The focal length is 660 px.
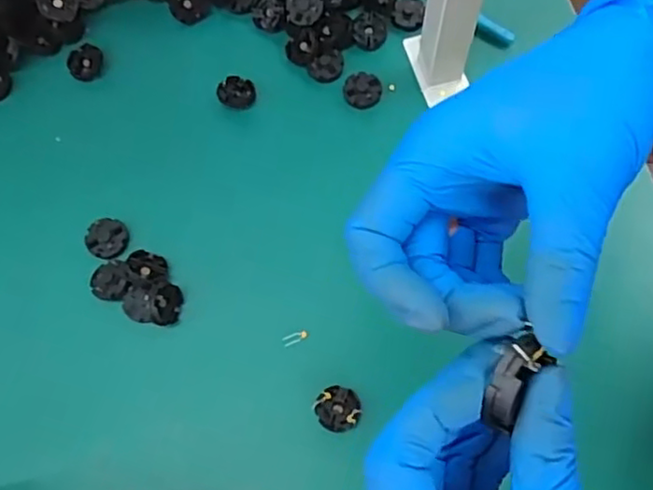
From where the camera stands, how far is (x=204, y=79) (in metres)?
0.574

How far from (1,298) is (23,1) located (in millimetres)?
252

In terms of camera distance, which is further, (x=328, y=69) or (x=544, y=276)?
(x=328, y=69)

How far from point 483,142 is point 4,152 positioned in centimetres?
46.3

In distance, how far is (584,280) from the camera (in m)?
0.198

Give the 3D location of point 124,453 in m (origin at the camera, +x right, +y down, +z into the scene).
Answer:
(-0.144, 0.149, 0.474)

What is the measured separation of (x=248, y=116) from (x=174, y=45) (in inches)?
3.78

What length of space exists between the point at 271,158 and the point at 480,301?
37.3cm

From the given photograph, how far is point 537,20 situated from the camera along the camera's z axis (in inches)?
24.65

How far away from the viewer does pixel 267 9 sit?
0.577 meters

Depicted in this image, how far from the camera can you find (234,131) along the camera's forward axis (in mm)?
564

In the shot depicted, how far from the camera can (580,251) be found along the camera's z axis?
199 mm

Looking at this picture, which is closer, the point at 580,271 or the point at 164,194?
the point at 580,271

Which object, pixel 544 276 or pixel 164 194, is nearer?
pixel 544 276

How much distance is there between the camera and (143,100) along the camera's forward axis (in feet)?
1.858

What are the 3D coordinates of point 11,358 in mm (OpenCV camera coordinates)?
(-238, 86, 502)

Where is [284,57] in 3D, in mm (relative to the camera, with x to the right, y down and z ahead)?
(-37, -163, 578)

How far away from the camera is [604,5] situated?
23.3 cm

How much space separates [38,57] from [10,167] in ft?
0.353

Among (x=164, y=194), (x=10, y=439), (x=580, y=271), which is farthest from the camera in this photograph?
(x=164, y=194)

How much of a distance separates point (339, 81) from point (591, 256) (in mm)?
402

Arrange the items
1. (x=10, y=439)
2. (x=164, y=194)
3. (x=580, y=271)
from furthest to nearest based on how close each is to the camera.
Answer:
(x=164, y=194)
(x=10, y=439)
(x=580, y=271)

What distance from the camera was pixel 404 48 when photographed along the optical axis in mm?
582
